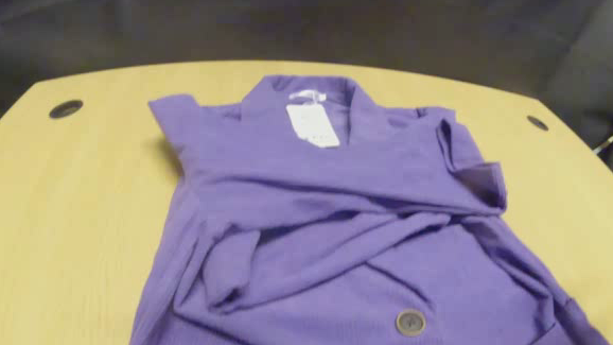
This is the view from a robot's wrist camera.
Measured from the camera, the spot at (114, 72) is 58.5 cm away.
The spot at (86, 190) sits 31.3 cm from the camera.
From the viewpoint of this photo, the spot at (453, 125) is 38.7 cm away.
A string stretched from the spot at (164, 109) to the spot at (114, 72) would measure 38.1 cm.
